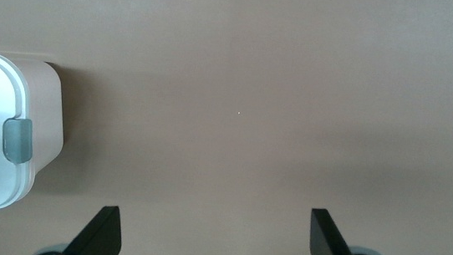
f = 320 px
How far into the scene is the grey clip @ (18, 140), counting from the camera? 46.0 cm
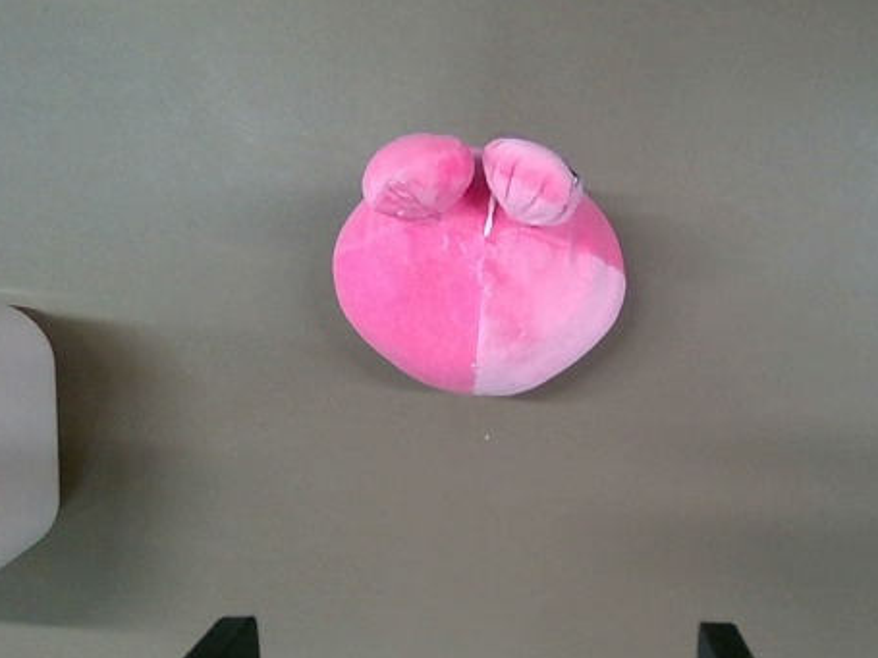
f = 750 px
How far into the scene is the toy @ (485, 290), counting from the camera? 41.7 cm
